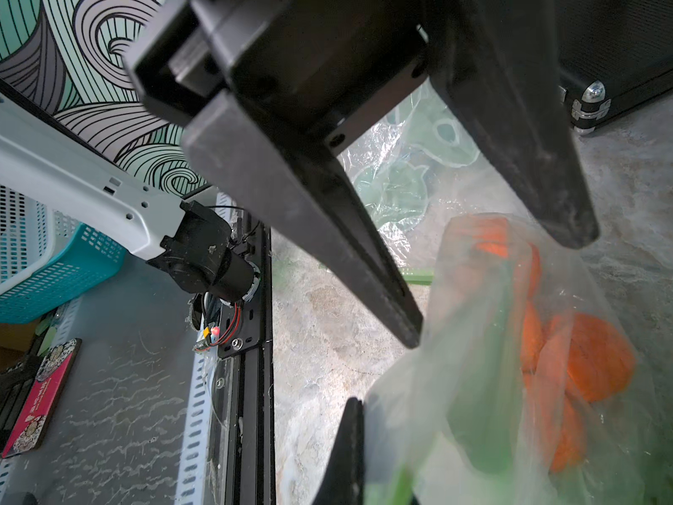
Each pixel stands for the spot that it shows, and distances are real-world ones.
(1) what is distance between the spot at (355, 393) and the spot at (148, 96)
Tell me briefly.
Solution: Roughly 12.2 in in a straight line.
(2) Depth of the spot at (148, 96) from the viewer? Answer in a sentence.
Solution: I'd estimate 2.8 in.
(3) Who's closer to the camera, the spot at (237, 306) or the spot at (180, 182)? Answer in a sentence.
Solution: The spot at (237, 306) is nearer the lens.
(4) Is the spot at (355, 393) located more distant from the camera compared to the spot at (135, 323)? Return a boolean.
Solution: false
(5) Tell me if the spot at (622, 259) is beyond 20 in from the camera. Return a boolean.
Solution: false
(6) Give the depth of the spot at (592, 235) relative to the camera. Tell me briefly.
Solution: 2.9 in from the camera.
